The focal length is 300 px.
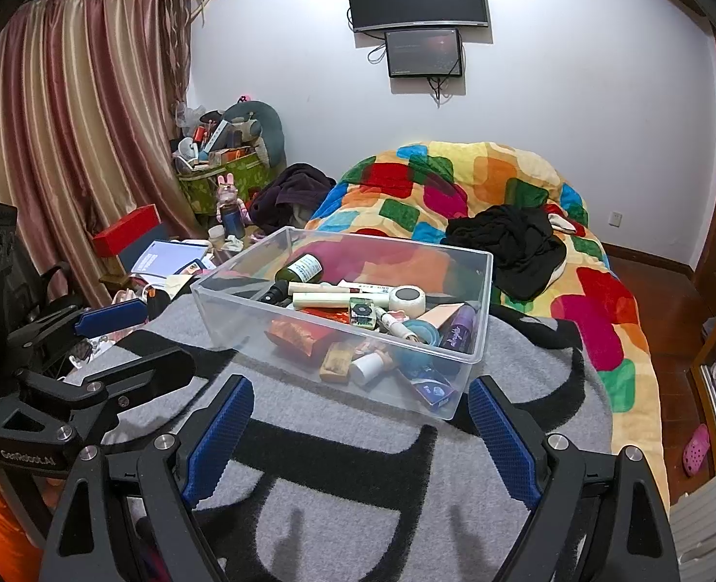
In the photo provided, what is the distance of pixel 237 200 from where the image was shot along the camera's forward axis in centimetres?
120.9

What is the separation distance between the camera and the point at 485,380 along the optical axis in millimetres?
102

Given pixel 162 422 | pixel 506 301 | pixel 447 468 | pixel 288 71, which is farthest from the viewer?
pixel 288 71

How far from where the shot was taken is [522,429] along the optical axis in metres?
0.073

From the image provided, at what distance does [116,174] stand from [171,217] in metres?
0.496

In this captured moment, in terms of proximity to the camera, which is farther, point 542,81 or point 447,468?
point 542,81

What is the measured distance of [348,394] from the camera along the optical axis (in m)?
0.236

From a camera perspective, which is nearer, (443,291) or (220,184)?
(443,291)

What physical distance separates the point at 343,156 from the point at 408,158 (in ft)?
3.419

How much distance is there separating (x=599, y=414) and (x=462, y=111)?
1.661m

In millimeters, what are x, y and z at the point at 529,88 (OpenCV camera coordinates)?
(914, -1097, 1135)

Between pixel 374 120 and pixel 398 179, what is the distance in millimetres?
1003

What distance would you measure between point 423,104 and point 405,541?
178.8cm

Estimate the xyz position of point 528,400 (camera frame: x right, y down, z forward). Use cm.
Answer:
(14.4, 9.1, 21.0)

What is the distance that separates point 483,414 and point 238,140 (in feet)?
6.622

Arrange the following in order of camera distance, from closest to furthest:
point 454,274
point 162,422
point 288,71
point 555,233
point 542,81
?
1. point 162,422
2. point 454,274
3. point 555,233
4. point 542,81
5. point 288,71

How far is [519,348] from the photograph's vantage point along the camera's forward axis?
9.98 inches

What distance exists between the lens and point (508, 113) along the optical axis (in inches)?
50.30

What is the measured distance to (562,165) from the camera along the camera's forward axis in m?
1.321

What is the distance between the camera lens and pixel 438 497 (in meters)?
0.155

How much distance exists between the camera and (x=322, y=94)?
154.0cm

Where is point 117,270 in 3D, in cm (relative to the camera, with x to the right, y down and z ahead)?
(-94.3, -9.1, 89.8)

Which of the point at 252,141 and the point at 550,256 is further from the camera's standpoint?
the point at 252,141
